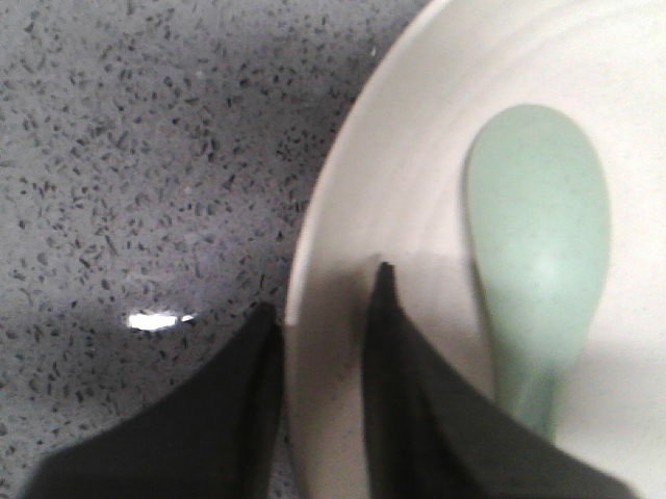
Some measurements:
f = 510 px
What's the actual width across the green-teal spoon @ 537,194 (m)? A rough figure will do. 0.03 m
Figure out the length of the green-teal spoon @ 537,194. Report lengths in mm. 73 mm
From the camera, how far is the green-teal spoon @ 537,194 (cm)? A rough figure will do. 14 cm
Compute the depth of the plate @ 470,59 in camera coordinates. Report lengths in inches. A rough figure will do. 5 in
